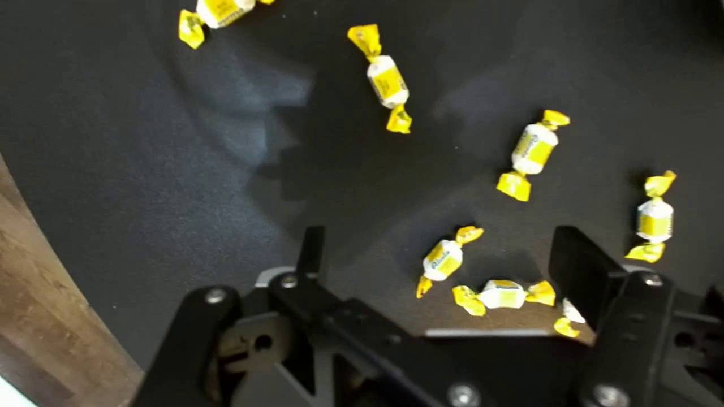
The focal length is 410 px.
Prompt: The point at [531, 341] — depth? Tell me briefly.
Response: Looks like 9.5 centimetres.

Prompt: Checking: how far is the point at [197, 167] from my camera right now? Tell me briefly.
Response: Close to 23.3 centimetres.

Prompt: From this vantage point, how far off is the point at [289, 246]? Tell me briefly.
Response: About 25.3 centimetres.

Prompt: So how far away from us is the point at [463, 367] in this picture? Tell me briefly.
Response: Close to 7.9 centimetres.

